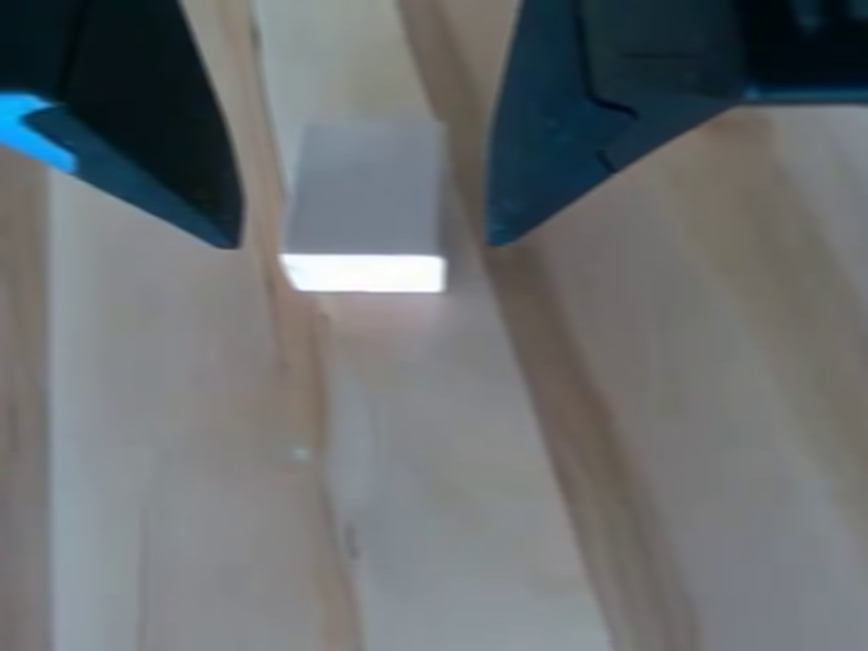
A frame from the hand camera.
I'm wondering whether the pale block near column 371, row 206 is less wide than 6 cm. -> yes
